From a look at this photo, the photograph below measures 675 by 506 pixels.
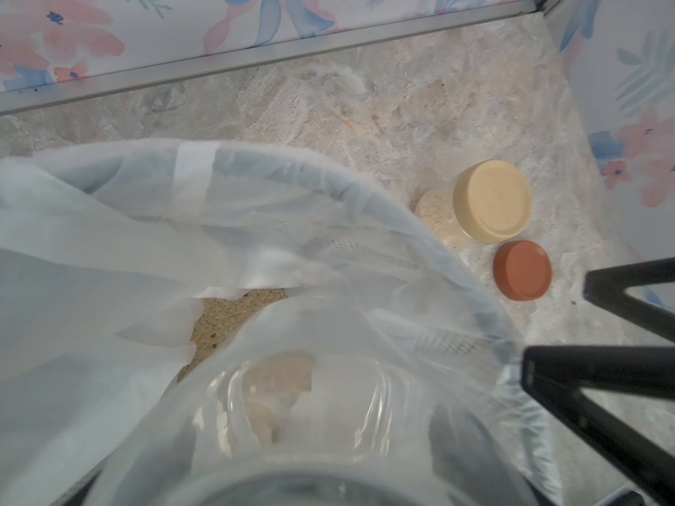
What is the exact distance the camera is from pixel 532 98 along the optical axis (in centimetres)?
49.9

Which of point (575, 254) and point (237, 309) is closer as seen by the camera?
point (237, 309)

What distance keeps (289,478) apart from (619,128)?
27.84 inches

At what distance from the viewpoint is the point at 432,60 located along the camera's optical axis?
1.483ft

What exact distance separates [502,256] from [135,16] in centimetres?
54.1

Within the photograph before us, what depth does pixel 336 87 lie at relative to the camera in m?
0.401

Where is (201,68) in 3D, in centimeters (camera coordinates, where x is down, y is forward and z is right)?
(-22.7, 35.9, -18.1)

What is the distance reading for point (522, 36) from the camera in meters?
0.509

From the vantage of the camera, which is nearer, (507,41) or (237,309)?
(237,309)

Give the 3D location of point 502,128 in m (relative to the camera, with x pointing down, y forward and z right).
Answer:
(-0.182, 0.473, 0.254)

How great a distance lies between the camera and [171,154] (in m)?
0.081

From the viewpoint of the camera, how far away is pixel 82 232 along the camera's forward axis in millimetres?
77

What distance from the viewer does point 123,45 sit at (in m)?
0.318

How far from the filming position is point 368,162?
400mm

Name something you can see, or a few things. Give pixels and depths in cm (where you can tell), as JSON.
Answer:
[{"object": "moldy rice", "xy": [225, 317], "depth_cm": 30.1}, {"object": "open clear glass jar", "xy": [304, 416]}]

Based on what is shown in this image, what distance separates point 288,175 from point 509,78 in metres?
0.546

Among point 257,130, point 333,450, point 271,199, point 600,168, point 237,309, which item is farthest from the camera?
point 600,168

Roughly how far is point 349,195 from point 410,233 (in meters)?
0.026
